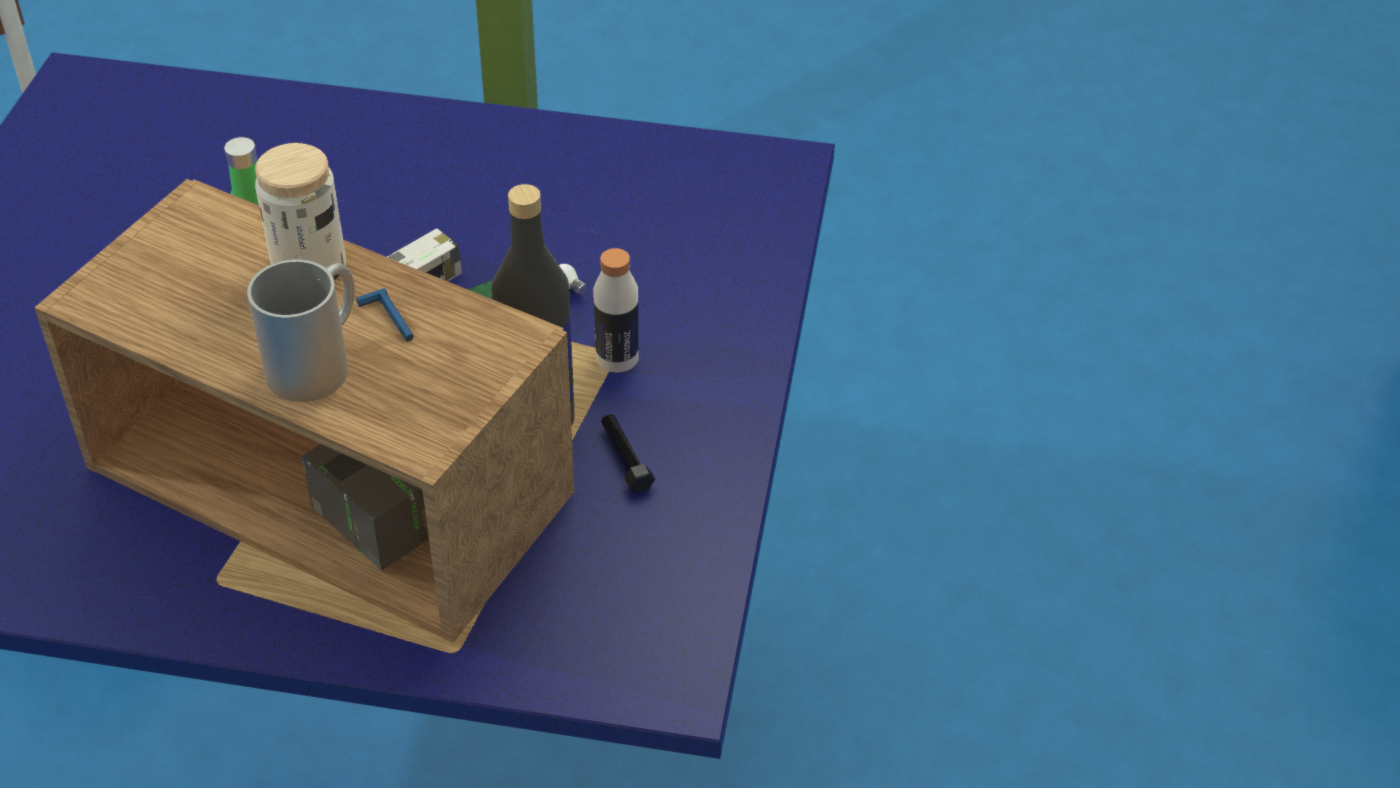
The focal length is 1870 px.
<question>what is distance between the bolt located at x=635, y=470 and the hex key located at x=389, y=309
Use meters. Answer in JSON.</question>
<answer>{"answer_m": 0.31}</answer>
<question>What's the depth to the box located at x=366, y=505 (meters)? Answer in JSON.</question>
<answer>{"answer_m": 1.76}</answer>
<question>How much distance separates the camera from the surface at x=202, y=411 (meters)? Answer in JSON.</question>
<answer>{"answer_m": 1.95}</answer>
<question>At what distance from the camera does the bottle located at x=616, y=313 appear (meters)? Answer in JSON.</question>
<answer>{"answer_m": 1.95}</answer>
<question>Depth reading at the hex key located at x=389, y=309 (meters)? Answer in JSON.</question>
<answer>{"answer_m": 1.74}</answer>
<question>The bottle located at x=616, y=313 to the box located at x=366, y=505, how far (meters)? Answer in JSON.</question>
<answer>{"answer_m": 0.35}</answer>
